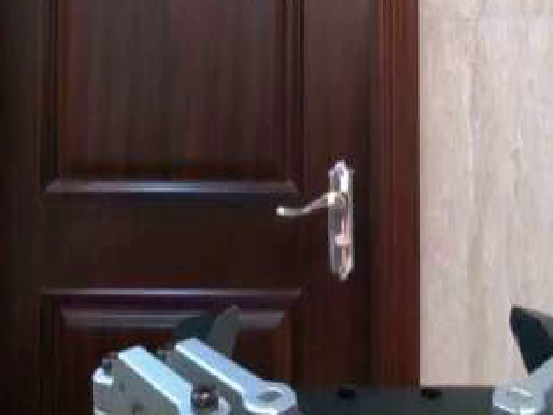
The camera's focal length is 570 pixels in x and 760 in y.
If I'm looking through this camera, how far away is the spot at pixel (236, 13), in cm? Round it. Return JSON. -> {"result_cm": 99}
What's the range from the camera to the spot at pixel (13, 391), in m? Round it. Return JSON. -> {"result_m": 1.07}
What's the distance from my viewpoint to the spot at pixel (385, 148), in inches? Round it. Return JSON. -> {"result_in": 33}
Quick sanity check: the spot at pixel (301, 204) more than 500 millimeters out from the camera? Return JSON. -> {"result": true}
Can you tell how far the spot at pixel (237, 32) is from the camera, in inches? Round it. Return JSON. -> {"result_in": 39}
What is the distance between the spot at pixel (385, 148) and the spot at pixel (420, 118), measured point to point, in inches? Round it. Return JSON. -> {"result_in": 3}
